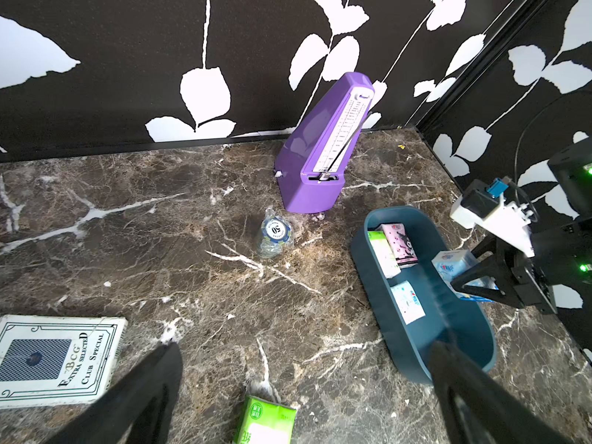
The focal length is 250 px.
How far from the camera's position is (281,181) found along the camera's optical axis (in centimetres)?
42.6

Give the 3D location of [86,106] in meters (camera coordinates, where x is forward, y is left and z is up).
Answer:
(0.329, 0.265, 0.138)

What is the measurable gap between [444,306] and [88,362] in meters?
0.475

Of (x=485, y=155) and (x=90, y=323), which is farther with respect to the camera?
(x=485, y=155)

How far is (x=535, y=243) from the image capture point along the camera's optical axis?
0.854 ft

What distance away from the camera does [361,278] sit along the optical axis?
39.3 centimetres

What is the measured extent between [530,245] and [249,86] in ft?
1.417

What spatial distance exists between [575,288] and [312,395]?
0.693 meters

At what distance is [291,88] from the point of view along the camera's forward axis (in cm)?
44.5

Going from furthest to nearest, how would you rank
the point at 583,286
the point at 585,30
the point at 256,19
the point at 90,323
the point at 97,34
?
the point at 583,286, the point at 585,30, the point at 256,19, the point at 97,34, the point at 90,323

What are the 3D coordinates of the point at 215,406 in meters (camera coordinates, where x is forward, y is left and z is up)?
(0.269, 0.083, -0.179)

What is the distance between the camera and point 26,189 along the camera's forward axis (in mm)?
304

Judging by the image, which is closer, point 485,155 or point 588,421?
point 588,421

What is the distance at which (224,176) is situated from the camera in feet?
1.330

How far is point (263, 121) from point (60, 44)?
28.2cm

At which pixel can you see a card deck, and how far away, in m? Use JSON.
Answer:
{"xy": [42, 362], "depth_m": 0.228}

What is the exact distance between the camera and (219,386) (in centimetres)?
27.8

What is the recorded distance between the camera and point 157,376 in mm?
84
